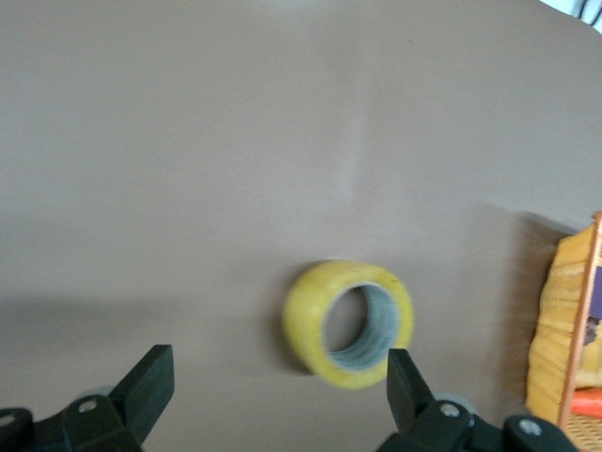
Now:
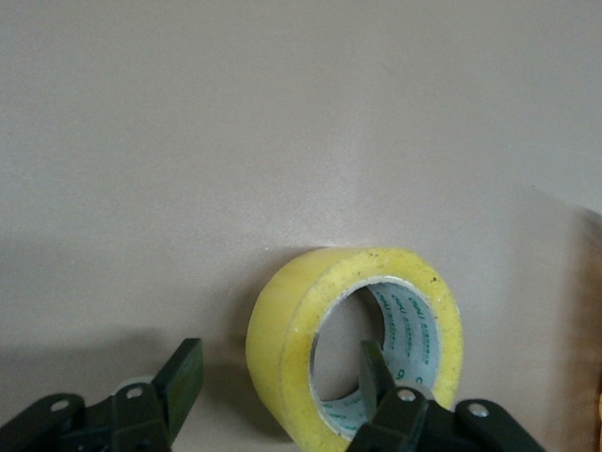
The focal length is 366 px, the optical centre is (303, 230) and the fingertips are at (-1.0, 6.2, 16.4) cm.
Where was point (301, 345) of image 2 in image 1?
[315, 322]
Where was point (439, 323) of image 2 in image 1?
[398, 306]
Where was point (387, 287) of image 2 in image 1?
[366, 287]
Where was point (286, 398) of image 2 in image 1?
[307, 350]
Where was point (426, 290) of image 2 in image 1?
[389, 288]
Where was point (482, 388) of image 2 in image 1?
[436, 342]
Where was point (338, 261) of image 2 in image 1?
[334, 276]
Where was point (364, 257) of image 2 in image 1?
[350, 272]
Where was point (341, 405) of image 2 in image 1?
[341, 354]
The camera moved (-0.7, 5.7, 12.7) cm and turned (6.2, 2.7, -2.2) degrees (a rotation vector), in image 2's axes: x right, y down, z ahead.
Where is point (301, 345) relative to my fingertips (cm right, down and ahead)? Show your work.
Same point in image 1: (315, 322)
Lens distortion: small, but the shift is too small to rely on once the turn is undone
Estimated depth ≈ 15.7 cm
Right of the camera = (x - centre x) * depth / focal length = (301 - 303) * 15.7 / 366 = -0.1 cm
Down from the camera = (y - centre y) * depth / focal length = (345 - 230) * 15.7 / 366 = 4.9 cm
Offset = (right, down, depth) - fingertips = (-0.1, 4.9, 15.7) - (-1.0, 6.2, 16.4) = (0.9, -1.3, -0.7) cm
Between the fingers? maybe
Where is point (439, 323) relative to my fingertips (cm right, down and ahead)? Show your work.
Same point in image 1: (398, 306)
Lens distortion: small
Corrected for the turn = (398, 306) rotated by (-6.2, -2.7, 2.2) degrees = (378, 351)
Parallax in x = 378 - 439 = -61 px
Pixels from centre = 378 - 303 = 75 px
Depth = (focal length * move right - pixels from centre * move ahead) / parallax = (366 * (-0.7) - 75 * 12.7) / (-61) = (-256.2 - 952.5) / (-61) = -1208.7 / (-61) = 19.8 cm
Right of the camera = (x - centre x) * depth / focal length = (439 - 303) * 19.8 / 366 = 7.4 cm
Down from the camera = (y - centre y) * depth / focal length = (323 - 230) * 19.8 / 366 = 5.0 cm
Offset = (right, down, depth) - fingertips = (7.4, 5.0, 19.8) - (-1.0, 6.2, 16.4) = (8.4, -1.2, 3.4) cm
Between the fingers? no
